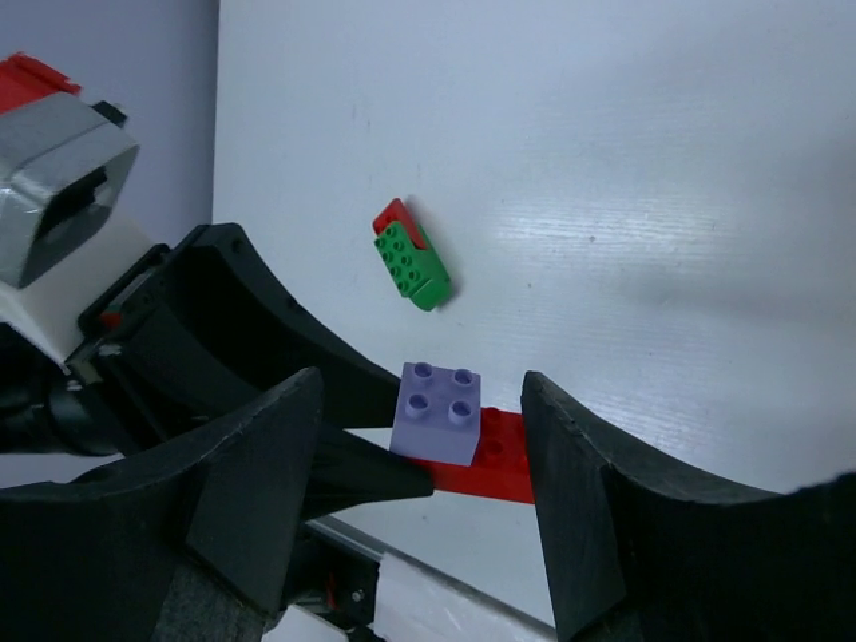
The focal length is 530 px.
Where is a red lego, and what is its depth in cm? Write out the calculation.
Pixel: (498, 475)
Edge pixels: (472, 493), (484, 409)
Apparent span = √((484 - 472)² + (493 - 409)²) = 85 px
True span ≈ 3.3 cm
Depth = focal length × true span / apparent span = 530 × 3.3 / 85 = 20.6 cm
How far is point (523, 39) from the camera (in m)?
0.422
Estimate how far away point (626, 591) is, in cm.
6.5
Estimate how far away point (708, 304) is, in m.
0.350
